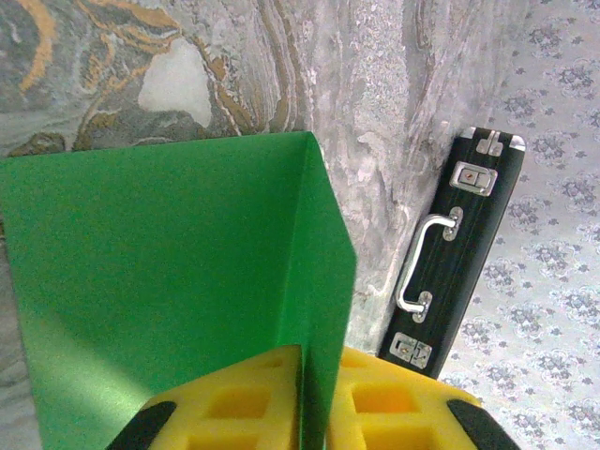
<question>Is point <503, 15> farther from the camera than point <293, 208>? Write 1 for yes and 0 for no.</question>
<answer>1</answer>
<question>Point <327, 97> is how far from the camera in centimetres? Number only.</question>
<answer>14.2</answer>
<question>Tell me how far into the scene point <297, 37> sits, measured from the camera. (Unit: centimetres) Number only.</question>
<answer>11.5</answer>
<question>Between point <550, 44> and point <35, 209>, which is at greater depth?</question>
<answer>point <550, 44></answer>
